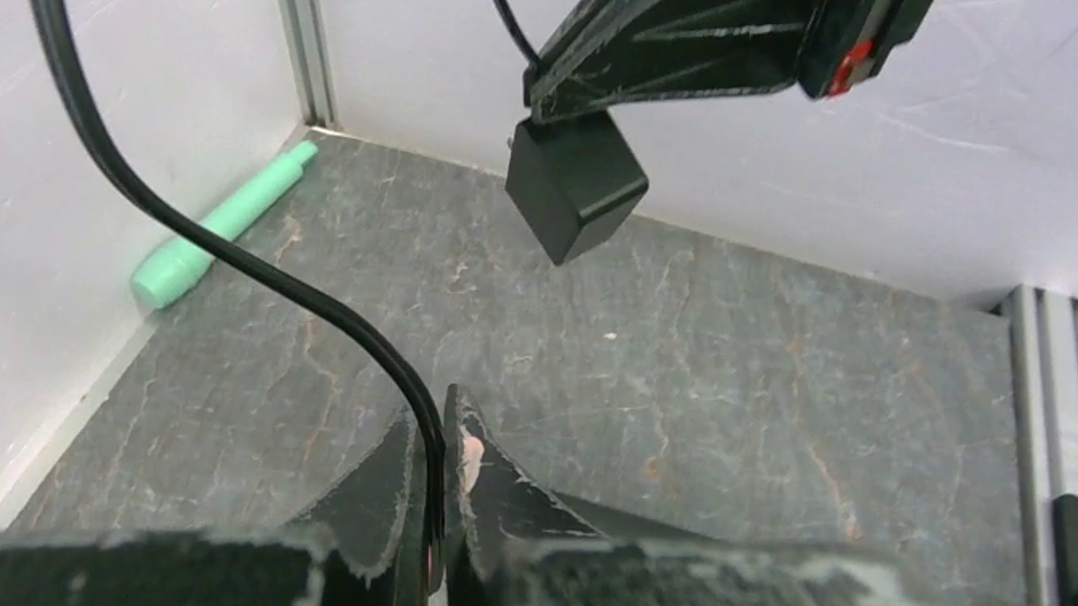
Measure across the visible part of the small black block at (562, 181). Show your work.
True span: about 4.8 cm
Opposite edges: (518, 208), (626, 144)
Apparent span = sqrt((626 - 518)^2 + (208 - 144)^2) = 126 px
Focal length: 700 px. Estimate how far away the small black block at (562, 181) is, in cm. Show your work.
Depth = focal length * true span / apparent span = 700 * 4.8 / 126 = 26.7 cm
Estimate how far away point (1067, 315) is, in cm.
61.9
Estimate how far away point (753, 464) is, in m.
0.543
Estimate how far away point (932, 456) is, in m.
0.546
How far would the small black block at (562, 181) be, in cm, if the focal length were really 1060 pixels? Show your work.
Depth = focal length * true span / apparent span = 1060 * 4.8 / 126 = 40.4 cm
